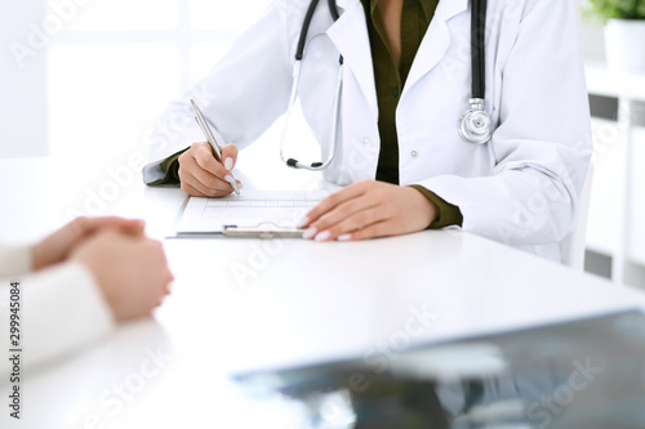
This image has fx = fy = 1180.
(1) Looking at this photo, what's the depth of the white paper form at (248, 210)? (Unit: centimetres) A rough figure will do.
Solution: 144 cm
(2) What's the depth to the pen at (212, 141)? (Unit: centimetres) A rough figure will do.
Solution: 152 cm
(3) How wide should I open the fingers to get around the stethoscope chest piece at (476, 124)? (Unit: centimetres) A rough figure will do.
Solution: 4 cm
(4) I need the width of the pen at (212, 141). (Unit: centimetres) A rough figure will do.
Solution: 1 cm
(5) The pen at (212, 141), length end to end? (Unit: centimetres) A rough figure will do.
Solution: 14 cm
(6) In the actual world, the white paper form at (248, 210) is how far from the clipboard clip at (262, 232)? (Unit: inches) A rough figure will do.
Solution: 4 in
